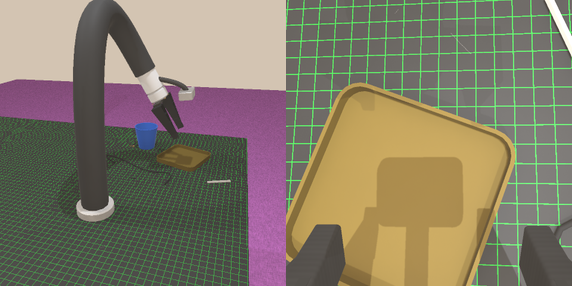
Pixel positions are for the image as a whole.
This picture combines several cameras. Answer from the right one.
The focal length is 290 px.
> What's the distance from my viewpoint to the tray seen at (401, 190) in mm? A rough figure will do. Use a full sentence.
The tray seen at (401, 190) lies at roughly 210 millimetres from the camera.
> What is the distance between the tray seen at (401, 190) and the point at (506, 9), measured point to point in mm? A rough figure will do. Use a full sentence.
The tray seen at (401, 190) and the point at (506, 9) are 161 millimetres apart.
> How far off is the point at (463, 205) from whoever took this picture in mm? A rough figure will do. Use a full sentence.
The depth of the point at (463, 205) is 204 millimetres.
